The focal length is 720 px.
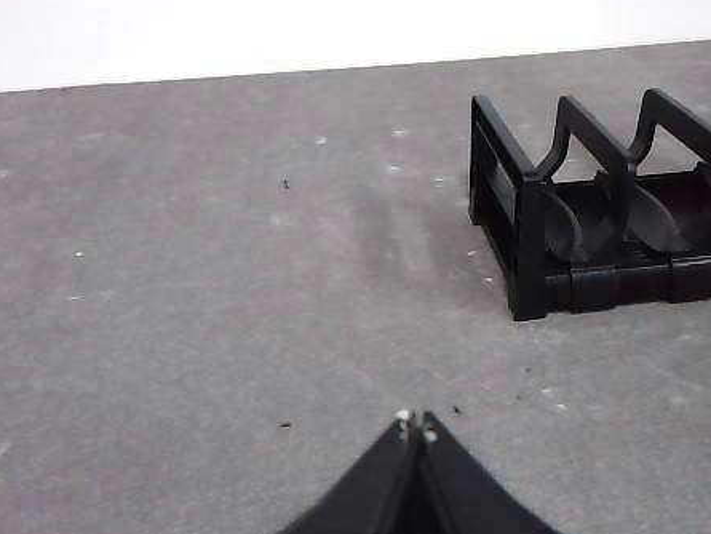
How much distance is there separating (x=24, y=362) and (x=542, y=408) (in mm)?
241

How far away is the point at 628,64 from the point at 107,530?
0.65 meters

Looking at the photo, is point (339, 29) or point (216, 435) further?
point (339, 29)

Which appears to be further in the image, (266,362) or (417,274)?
(417,274)

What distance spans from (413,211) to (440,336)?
136mm

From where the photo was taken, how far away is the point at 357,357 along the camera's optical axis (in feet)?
1.12

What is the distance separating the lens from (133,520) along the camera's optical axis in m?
0.27

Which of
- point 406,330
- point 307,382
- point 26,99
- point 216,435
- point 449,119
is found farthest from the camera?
point 26,99

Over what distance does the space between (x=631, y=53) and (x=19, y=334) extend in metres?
0.64

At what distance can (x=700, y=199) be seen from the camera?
0.43 meters

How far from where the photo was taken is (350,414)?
308 mm

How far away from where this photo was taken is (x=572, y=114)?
40.2 centimetres

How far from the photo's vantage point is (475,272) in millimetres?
400

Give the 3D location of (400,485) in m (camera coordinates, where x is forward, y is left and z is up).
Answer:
(0.102, -0.006, -0.031)

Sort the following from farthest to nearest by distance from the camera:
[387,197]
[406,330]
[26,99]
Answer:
[26,99] > [387,197] > [406,330]

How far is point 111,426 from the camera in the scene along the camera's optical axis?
0.31 meters

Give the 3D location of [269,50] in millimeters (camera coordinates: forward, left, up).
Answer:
(755, 86, 219)

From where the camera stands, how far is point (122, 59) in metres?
0.75

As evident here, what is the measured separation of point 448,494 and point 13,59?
0.77 m

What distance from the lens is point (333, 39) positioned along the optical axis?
75.4 centimetres

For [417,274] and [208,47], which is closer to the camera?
[417,274]

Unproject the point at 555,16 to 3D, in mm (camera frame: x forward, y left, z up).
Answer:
(759, -210, 263)

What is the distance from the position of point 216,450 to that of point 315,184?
0.26 metres
